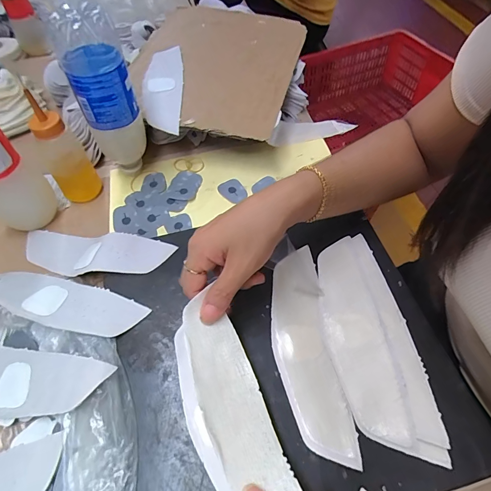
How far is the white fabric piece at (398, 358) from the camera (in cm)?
31.8
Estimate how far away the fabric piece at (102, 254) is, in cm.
39.5
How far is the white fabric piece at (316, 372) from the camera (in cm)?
32.0
